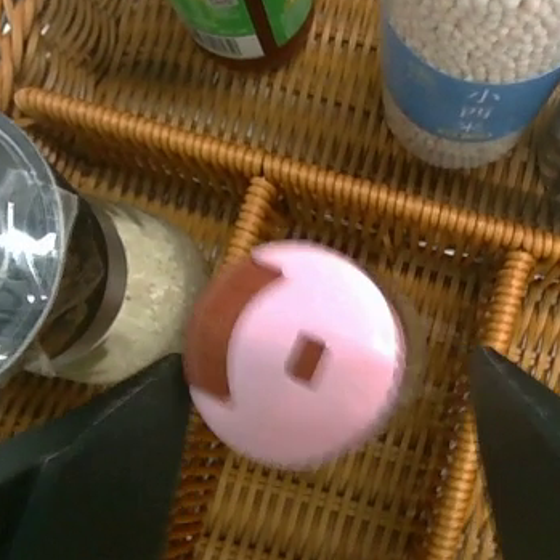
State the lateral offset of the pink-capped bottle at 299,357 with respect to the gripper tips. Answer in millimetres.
left 6
